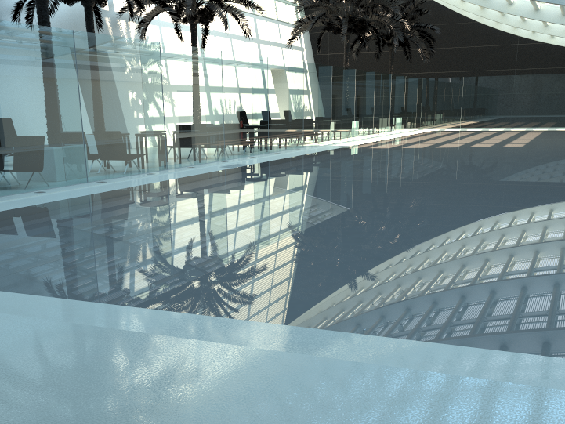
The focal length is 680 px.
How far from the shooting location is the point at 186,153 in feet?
54.1

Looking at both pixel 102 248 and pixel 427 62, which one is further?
pixel 427 62

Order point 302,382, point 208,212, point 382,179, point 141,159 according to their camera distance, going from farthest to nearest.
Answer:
point 141,159 > point 382,179 > point 208,212 > point 302,382

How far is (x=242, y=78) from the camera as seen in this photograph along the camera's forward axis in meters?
19.1

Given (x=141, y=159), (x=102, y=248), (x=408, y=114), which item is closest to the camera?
(x=102, y=248)

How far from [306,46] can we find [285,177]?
29803 millimetres

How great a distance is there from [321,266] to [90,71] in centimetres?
870

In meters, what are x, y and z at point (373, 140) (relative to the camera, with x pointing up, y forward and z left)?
(2.75, 28.33, -3.60)

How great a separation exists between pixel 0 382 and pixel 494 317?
3.07 metres

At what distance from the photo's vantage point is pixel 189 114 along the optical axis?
16551 millimetres

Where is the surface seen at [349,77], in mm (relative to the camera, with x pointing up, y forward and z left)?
(5036, 27680, -2554)

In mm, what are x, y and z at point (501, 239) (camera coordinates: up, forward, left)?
(-293, 7210, -2262)

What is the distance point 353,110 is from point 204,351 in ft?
83.1

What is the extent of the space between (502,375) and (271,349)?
4.08ft

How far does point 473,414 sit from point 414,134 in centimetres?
3181

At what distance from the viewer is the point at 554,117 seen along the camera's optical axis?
3746 centimetres

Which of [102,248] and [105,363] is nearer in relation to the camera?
[105,363]

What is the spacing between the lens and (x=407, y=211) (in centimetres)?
927

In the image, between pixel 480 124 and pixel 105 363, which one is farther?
pixel 480 124

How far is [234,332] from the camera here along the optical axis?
4.16m

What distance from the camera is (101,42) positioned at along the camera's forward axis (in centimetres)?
1350

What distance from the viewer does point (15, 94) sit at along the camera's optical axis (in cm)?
1143

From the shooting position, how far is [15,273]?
590cm
